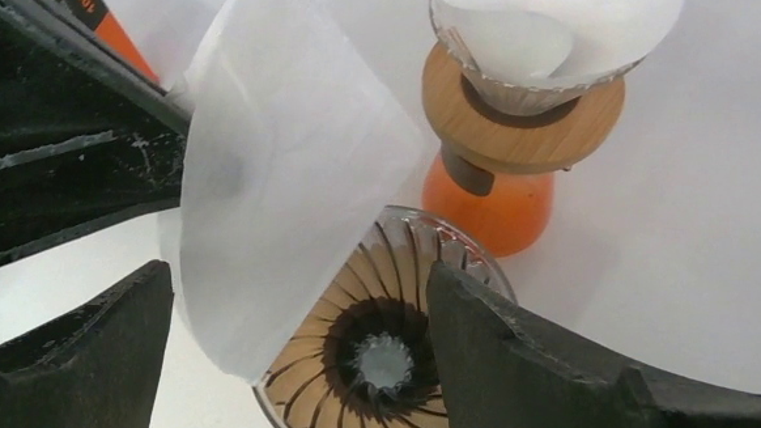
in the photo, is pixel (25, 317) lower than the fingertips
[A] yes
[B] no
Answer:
[A]
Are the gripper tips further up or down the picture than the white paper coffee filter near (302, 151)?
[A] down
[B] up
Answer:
[A]
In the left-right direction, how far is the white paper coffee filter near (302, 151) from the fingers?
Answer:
Right: 1 mm
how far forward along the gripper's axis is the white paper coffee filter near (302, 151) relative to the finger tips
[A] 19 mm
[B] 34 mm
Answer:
[B]
